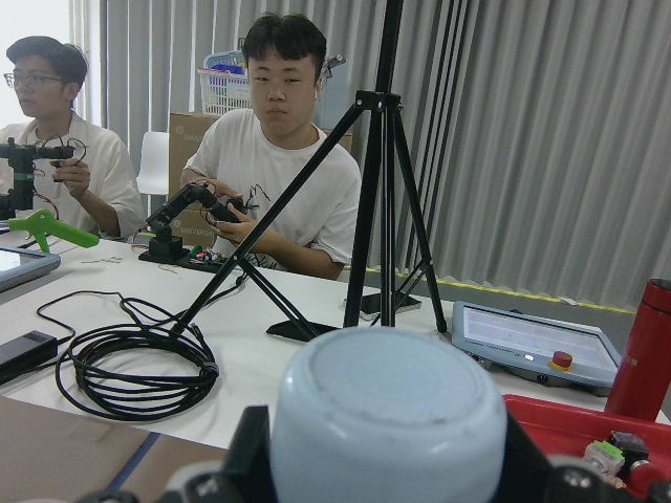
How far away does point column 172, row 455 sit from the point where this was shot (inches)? 17.6 in
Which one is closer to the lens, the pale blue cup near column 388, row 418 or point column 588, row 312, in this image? the pale blue cup near column 388, row 418
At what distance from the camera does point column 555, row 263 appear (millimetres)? 3284 mm
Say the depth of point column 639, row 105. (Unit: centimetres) 294.9 cm
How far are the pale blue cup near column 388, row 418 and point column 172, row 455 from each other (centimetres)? 40.3 cm
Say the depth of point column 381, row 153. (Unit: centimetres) 62.6 cm
